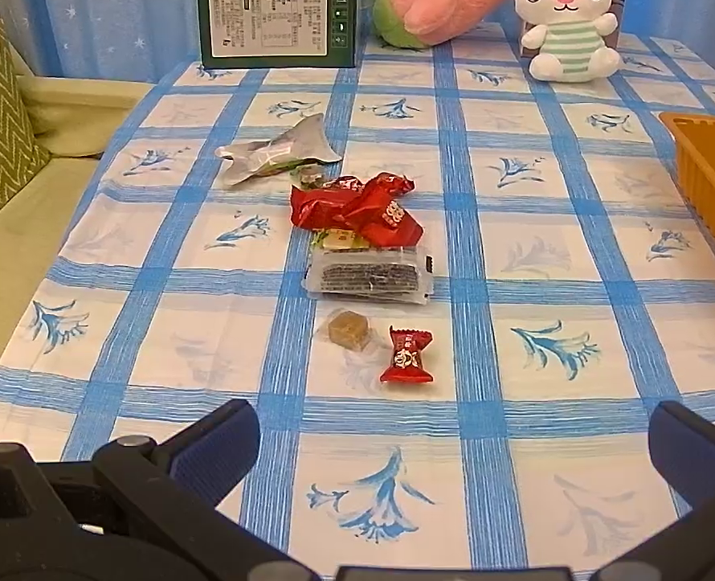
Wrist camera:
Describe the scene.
Several small wrapped items, some in red wrappers, lie in a loose line on a blue and white checked tablecloth with a floral print. A striped plush toy and a dark green box sit at the far end, and part of an orange basket shows on the right. Black gripper jaws are visible in the foreground.

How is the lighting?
Bright and fairly even

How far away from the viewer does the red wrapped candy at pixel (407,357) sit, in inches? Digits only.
13.9

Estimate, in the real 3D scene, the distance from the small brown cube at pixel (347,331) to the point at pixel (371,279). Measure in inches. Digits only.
1.8

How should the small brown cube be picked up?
Grip it gently by its sides so it isn't squashed and its clear wrapper doesn't tear.

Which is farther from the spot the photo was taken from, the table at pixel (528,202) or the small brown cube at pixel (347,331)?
table

